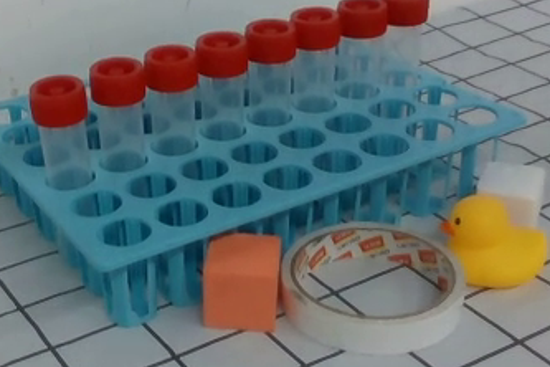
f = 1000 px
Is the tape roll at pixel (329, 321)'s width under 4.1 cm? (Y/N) N
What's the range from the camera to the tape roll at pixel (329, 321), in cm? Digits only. 49
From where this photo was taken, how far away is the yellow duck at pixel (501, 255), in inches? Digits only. 21
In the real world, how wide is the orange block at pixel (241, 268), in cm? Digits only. 4
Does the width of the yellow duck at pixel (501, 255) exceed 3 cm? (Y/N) Y
